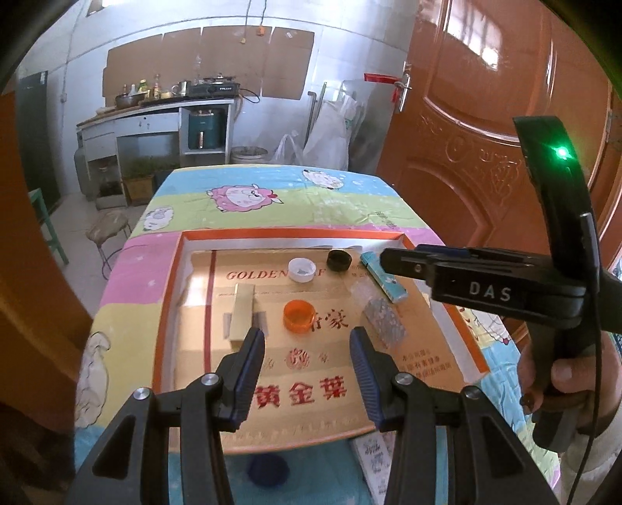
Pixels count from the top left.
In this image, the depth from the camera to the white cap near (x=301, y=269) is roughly 10 inches.
